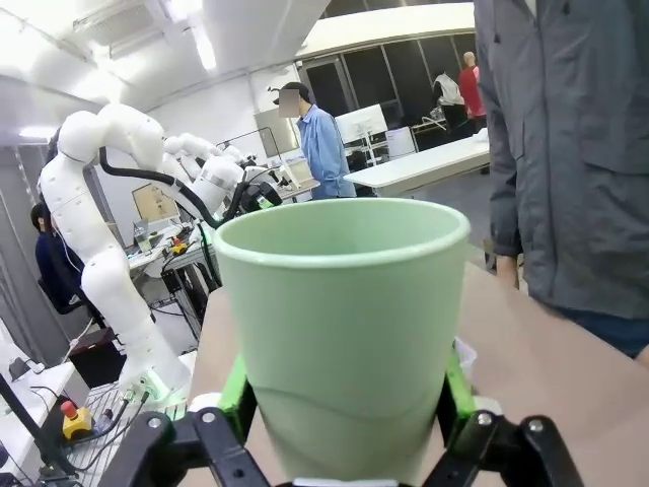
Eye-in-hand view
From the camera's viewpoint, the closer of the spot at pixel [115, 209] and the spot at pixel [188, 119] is the spot at pixel [115, 209].
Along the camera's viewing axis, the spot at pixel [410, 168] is 6ft out.
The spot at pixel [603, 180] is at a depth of 1ft.
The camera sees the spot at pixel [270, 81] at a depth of 16ft.
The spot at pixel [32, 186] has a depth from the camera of 10ft.
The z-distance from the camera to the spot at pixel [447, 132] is 16ft.
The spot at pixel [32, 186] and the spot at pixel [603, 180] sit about 14ft from each other.
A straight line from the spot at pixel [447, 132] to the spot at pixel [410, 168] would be 12ft long.
